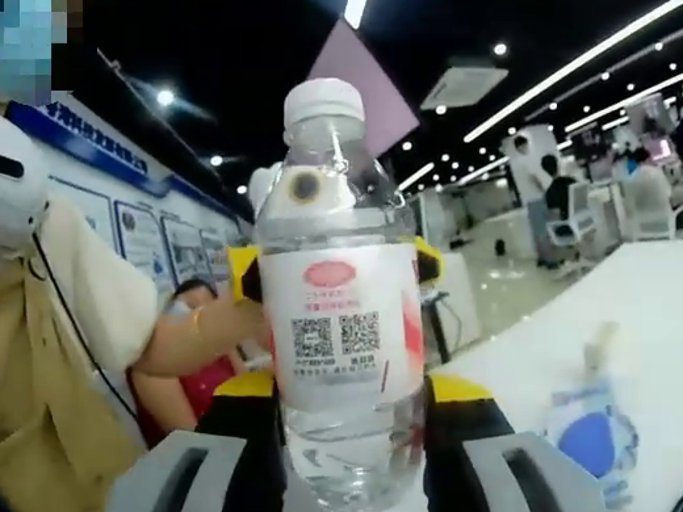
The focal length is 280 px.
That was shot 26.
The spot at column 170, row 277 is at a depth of 2.34m.
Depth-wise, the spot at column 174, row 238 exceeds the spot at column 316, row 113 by 2.53m.
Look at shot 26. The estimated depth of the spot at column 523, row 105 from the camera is 3.75m.
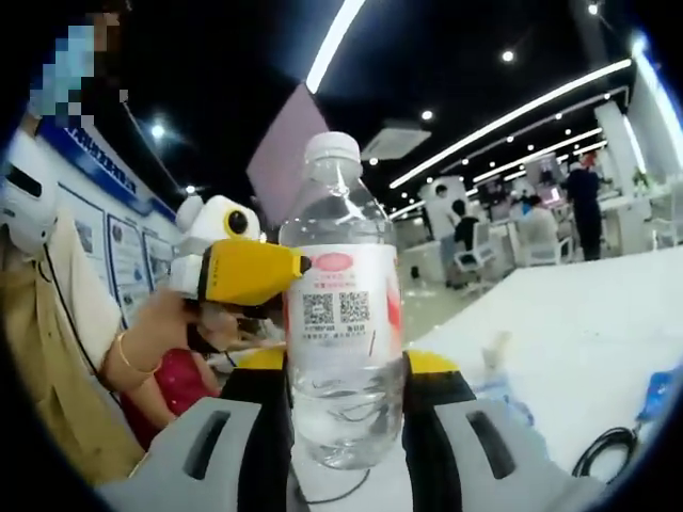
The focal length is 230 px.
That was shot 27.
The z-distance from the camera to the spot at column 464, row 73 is 2.04m.
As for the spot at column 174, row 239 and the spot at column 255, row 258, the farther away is the spot at column 174, row 239.
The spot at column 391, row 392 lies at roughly 0.08m from the camera.
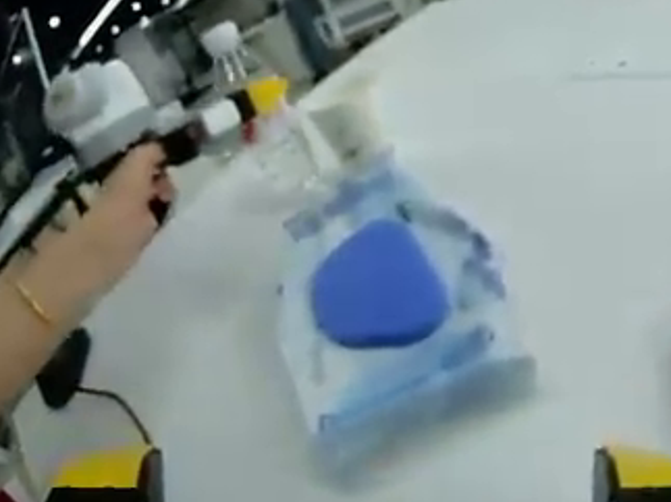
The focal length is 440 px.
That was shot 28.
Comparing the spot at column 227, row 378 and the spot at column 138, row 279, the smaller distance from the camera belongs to the spot at column 227, row 378.
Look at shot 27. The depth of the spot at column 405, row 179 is 5.12m.
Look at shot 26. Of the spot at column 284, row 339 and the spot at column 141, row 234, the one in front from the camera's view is the spot at column 284, row 339.
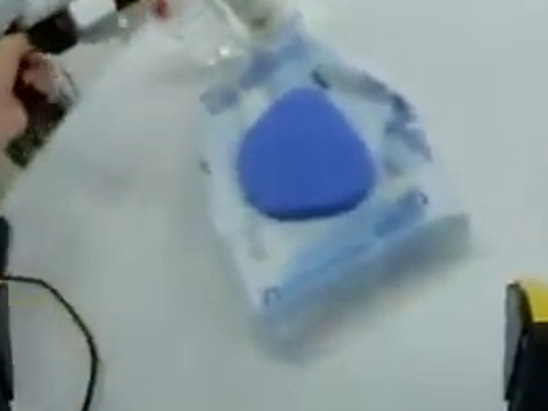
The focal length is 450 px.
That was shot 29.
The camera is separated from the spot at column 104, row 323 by 0.27m.
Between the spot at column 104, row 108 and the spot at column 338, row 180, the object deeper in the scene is the spot at column 104, row 108.
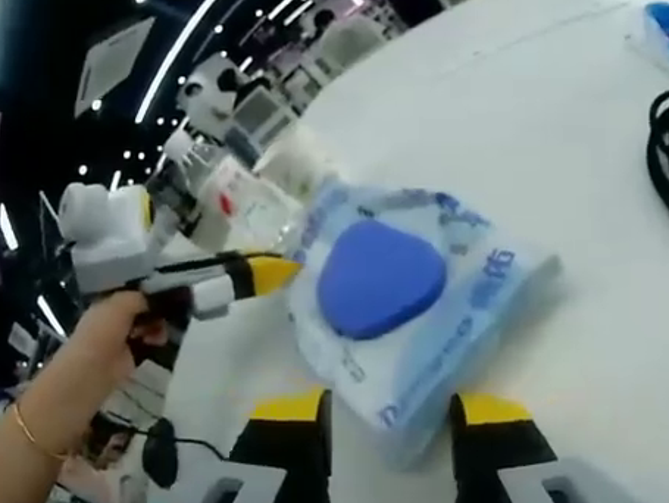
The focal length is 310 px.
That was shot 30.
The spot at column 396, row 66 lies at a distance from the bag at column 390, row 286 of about 0.53m.
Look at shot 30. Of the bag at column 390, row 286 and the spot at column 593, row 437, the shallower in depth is the spot at column 593, row 437.
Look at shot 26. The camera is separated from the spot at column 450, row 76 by 2.40m.
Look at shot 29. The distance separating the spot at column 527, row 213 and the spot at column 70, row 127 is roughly 0.49m.
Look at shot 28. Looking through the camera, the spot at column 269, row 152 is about 0.39m away.
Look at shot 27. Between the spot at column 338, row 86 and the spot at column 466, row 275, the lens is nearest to the spot at column 338, row 86.
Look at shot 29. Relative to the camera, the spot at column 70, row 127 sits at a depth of 0.50m.
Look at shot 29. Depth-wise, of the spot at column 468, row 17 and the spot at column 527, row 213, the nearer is the spot at column 527, row 213.
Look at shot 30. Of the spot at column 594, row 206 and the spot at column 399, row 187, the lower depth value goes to the spot at column 594, row 206.
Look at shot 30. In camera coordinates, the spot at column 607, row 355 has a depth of 0.08m.
